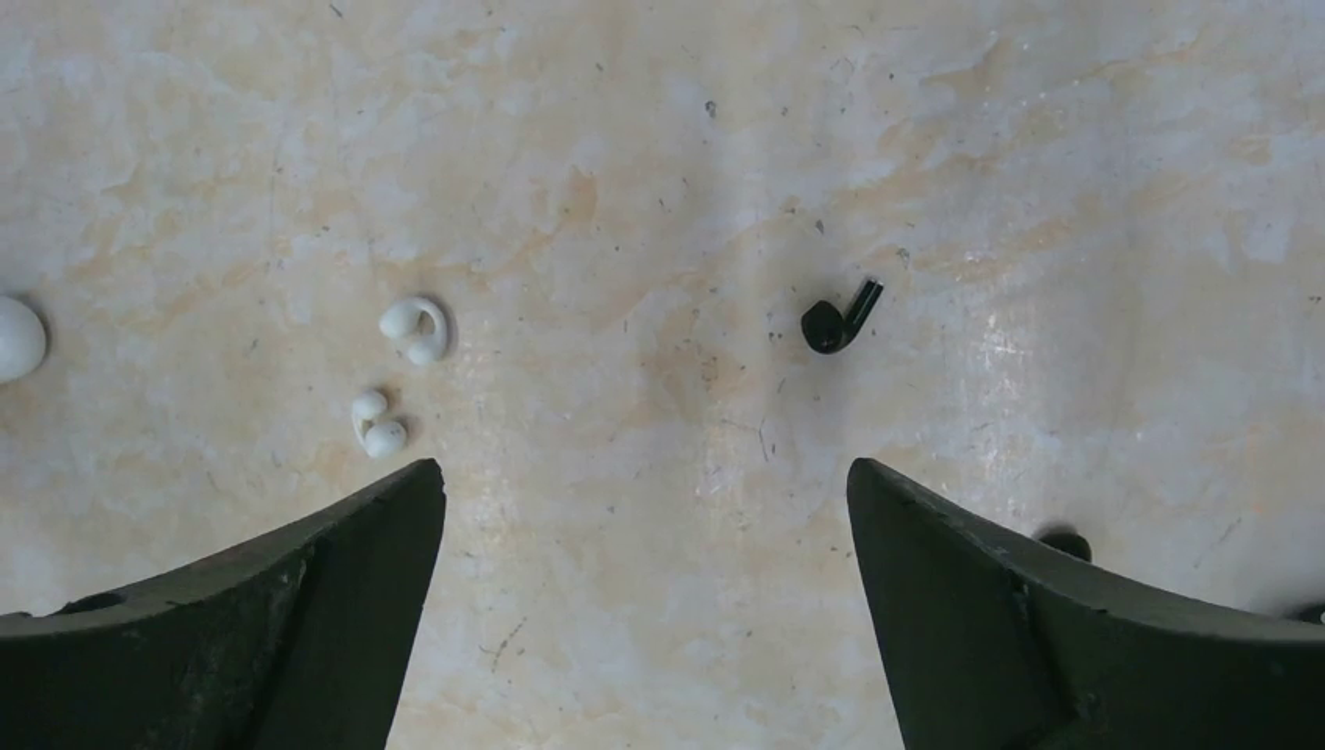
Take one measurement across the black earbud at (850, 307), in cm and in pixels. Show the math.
Physical span: about 3.1 cm
Edges: (810, 343), (879, 282)
Span in pixels = sqrt((879 - 810)^2 + (343 - 282)^2) = 92 px
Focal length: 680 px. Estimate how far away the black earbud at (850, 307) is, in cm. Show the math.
Depth = focal length * physical span / span in pixels = 680 * 3.1 / 92 = 22.9 cm
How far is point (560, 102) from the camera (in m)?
0.250
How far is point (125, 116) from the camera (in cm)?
29.5
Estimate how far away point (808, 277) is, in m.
0.238
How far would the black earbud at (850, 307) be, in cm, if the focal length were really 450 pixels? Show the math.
Depth = focal length * physical span / span in pixels = 450 * 3.1 / 92 = 15.2 cm
